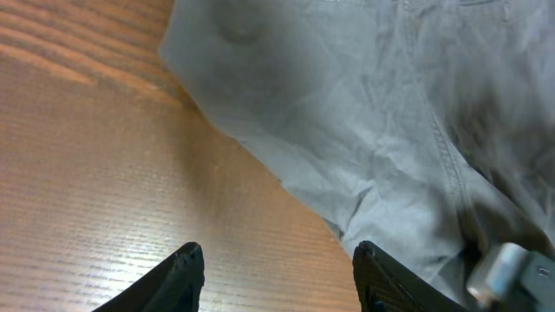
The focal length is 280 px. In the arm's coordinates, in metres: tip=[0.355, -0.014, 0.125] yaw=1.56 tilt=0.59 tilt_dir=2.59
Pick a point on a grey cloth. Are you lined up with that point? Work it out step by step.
Grey cloth: pixel (384, 95)
Where the gripper would land: (221, 205)
Error right in the picture ≈ 0.152 m
Error up in the picture ≈ 0.101 m
Picture right, in the arm's axes = (cos(yaw), sin(yaw)) = (cos(1.56), sin(1.56)) = (0.011, 1.000)
Picture up, in the arm's axes = (-sin(yaw), cos(yaw)) = (-1.000, 0.011)
Move = error right · picture right + error up · picture up = 0.152 · (0.011, 1.000) + 0.101 · (-1.000, 0.011) = (-0.099, 0.153) m
Target = tip + move = (0.355, -0.014) + (-0.099, 0.153) = (0.256, 0.139) m
Distance to move = √((-0.099)² + 0.153²) = 0.182 m
Lined up (within 0.02 m)? 0.182 ≥ 0.02, so no
